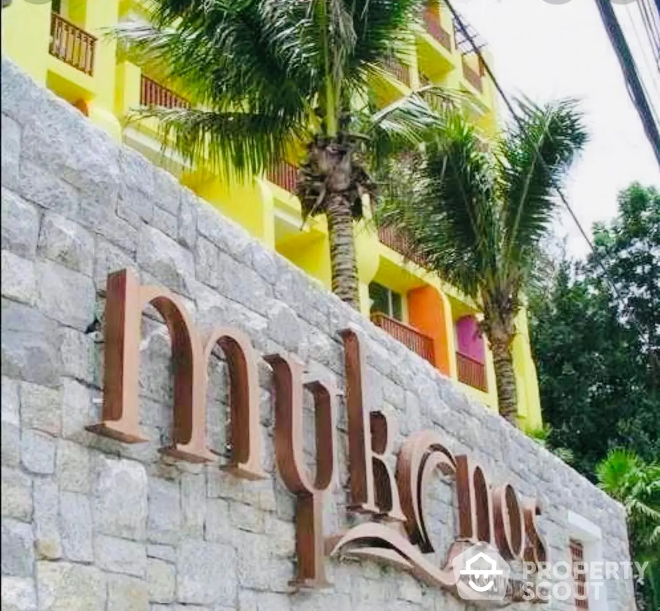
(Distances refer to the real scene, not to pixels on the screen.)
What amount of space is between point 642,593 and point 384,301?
764 centimetres

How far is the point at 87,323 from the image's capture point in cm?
369

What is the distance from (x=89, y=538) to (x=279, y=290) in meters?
2.13

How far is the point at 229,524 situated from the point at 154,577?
0.61 metres

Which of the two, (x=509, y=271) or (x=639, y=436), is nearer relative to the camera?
(x=509, y=271)

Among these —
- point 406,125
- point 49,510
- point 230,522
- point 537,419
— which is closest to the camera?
point 49,510

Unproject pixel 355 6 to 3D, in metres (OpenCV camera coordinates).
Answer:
(0.24, -2.85, 8.95)

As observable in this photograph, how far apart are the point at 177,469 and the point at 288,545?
0.94 m

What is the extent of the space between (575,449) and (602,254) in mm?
5262

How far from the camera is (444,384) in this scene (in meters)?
7.30

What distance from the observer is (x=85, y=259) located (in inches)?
149

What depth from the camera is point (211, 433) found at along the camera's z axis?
432 centimetres

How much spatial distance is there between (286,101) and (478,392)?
11913mm

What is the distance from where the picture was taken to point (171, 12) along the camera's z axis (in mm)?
9102

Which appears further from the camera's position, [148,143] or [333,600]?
[148,143]

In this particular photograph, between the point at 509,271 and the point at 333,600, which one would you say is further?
the point at 509,271

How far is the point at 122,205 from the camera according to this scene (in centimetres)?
410

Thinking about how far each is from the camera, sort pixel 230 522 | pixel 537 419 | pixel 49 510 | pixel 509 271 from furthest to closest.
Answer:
pixel 537 419 → pixel 509 271 → pixel 230 522 → pixel 49 510

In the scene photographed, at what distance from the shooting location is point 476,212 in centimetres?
1193

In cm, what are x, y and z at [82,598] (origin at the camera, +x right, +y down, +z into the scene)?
(-88, 104, 333)

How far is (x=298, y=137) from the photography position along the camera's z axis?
9.79 meters

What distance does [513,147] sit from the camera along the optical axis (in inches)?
487

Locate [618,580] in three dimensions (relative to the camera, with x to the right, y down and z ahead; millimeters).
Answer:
(3246, 3094, 10586)
